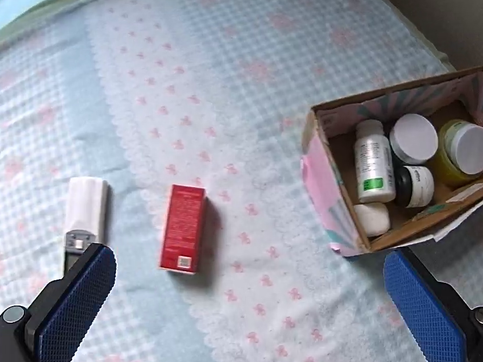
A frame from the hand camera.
- If this photo were printed on clear film and viewed from the front, would the white remote at pixel (86, 214) be on the right or left of the small dark-capped jar at pixel (414, 185)?
- left
- Would a gripper entering from the left border of the photo reach the small white case at pixel (371, 218) sooner than one entering from the right border?
- no
- If the small dark-capped jar at pixel (414, 185) and the white remote at pixel (86, 214) traded places, would the white remote at pixel (86, 214) end up to the right or left of the small dark-capped jar at pixel (414, 185)?
- right
- Which side of centre, right or left, is the only one the yellow jar at pixel (464, 151) is present in?
- right
- Moving the yellow jar at pixel (464, 151) away from the photo's centre by pulling: which side is the puller on, left or right?
- right
